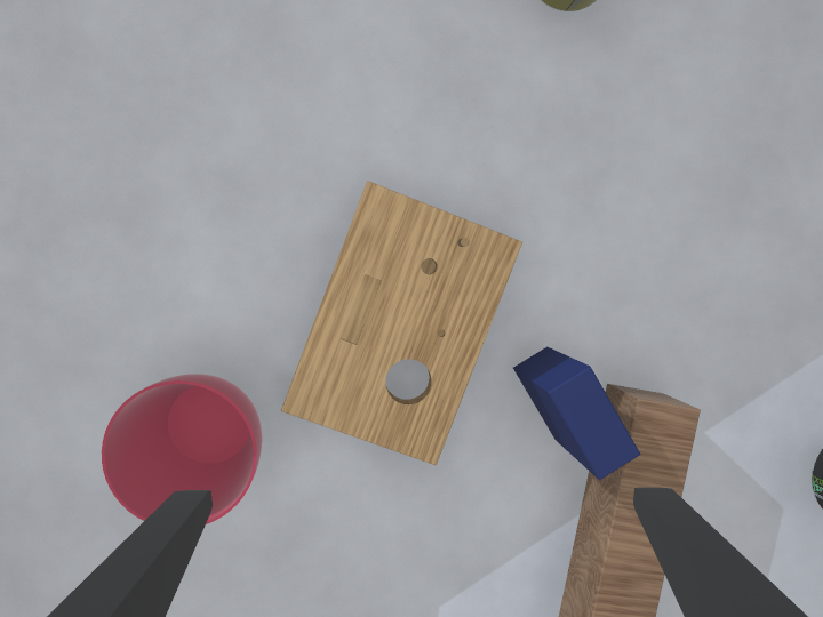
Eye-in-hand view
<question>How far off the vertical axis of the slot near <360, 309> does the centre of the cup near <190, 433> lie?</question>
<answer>about 11.7 centimeters</answer>
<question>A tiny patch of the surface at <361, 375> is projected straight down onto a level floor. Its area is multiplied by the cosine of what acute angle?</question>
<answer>about 0 deg</answer>
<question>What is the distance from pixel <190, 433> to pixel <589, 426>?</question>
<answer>about 23.6 centimeters</answer>
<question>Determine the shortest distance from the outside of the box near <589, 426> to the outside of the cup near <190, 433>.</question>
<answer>about 15.4 centimeters</answer>
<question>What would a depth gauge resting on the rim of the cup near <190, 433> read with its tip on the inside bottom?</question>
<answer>about 6.4 centimeters</answer>
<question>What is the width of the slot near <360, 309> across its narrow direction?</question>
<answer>about 1.1 centimeters</answer>
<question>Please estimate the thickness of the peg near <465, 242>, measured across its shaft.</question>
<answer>about 0.5 centimeters</answer>
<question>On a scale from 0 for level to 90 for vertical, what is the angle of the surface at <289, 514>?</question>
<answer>about 0 deg</answer>
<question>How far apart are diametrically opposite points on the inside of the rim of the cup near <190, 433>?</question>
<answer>about 7.5 centimeters</answer>
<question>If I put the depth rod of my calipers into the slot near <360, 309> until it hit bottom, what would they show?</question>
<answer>about 0.3 centimeters</answer>
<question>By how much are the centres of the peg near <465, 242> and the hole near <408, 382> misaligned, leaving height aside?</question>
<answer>about 9.1 centimeters</answer>
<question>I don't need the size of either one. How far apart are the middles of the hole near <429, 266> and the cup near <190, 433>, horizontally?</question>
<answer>about 16.5 centimeters</answer>
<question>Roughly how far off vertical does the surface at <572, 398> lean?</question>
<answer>about 90 deg</answer>
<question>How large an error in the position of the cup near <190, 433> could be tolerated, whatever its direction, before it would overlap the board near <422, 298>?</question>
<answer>about 1.4 centimeters</answer>
